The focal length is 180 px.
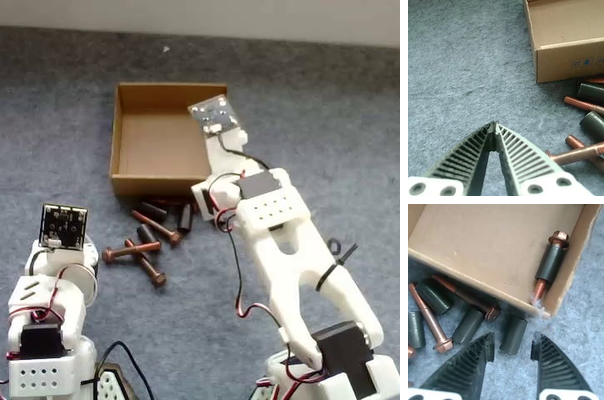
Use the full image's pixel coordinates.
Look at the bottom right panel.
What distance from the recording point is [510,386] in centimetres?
18.4

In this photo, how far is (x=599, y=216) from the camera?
0.196m

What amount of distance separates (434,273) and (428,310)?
0.129 ft

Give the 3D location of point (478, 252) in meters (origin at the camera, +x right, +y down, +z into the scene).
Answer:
(-0.028, -0.051, 0.191)

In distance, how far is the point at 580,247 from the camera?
5.82 inches

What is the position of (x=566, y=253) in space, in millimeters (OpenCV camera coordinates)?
(59, -47, 179)

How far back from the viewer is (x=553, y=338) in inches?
7.38

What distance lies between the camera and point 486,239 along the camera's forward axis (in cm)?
19.2

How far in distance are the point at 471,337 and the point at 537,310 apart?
75 millimetres

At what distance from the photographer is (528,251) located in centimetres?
19.1

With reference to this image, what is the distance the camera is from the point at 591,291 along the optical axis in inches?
7.50

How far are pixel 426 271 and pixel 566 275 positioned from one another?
13.7 centimetres

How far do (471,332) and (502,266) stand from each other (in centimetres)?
7.3

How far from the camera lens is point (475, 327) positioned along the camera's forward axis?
6.95 inches
